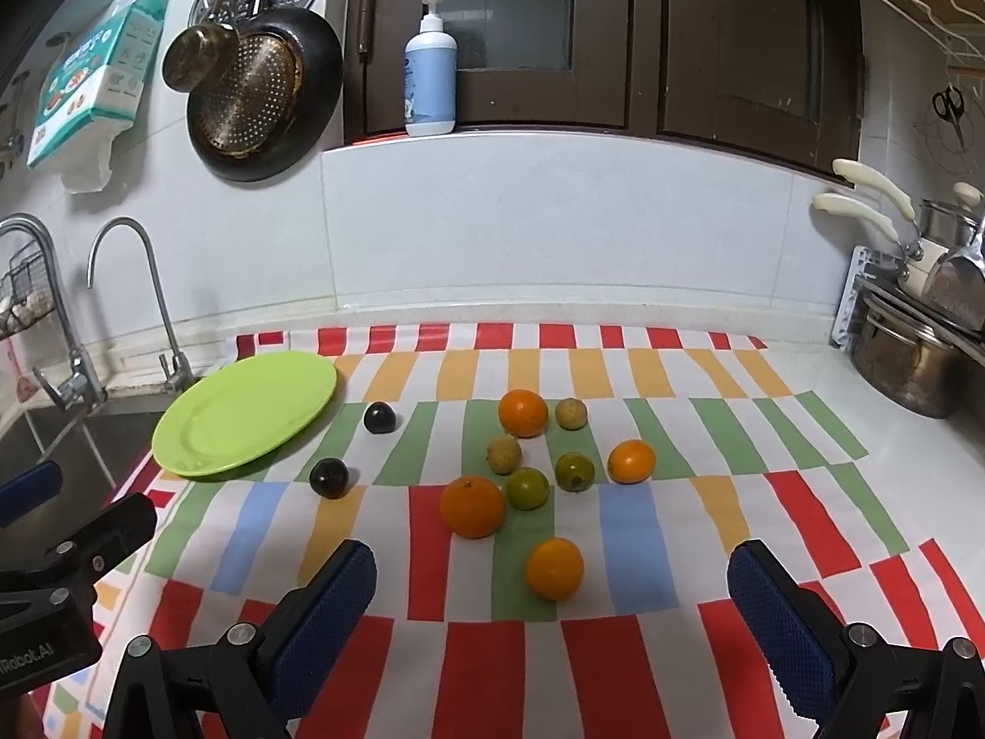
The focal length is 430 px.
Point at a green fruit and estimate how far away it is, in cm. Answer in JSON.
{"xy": [528, 488], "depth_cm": 27.9}
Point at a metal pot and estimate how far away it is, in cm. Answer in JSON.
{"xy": [902, 359], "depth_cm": 40.9}
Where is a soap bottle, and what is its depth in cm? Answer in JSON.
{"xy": [428, 96], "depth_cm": 36.3}
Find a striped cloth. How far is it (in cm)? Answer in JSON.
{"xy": [478, 707], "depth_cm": 17.2}
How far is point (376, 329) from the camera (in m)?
0.489
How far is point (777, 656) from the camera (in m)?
0.073
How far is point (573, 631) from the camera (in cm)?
21.1
